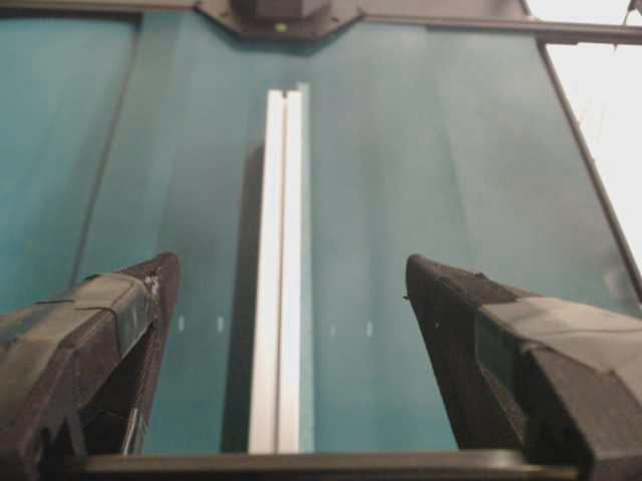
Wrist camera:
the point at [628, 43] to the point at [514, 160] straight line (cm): 31.0
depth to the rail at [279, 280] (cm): 47.1
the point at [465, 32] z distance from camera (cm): 75.4
